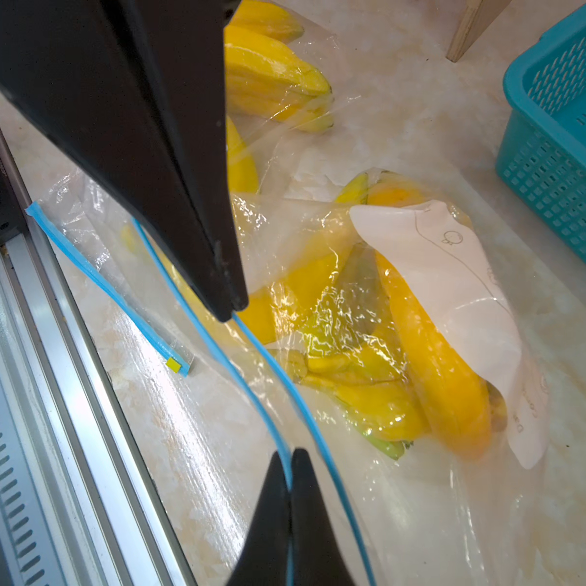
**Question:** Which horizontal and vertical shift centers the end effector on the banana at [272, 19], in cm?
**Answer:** left by 1.7cm and up by 15.9cm

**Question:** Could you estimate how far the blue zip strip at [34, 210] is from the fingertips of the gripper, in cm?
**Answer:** roughly 41.9cm

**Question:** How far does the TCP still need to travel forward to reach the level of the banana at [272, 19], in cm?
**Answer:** roughly 32.5cm

